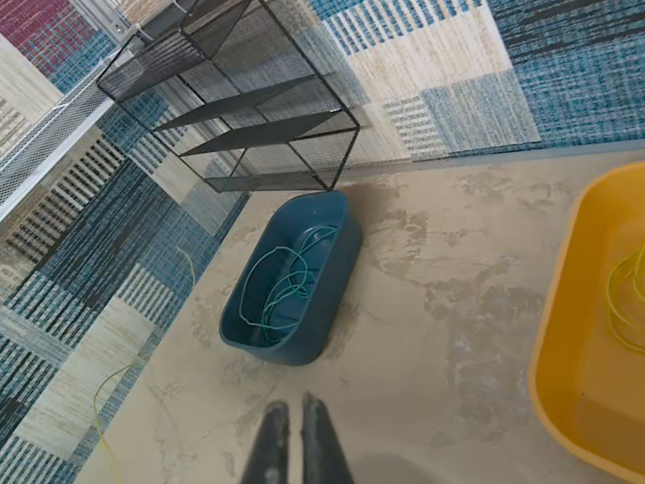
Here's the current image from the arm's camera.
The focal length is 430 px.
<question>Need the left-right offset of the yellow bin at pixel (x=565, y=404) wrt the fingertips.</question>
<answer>right: 21.9 cm</answer>
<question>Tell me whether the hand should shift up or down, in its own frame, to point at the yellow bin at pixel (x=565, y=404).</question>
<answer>down</answer>
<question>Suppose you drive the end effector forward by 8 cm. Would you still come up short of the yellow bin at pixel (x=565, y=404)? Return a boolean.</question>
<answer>true</answer>
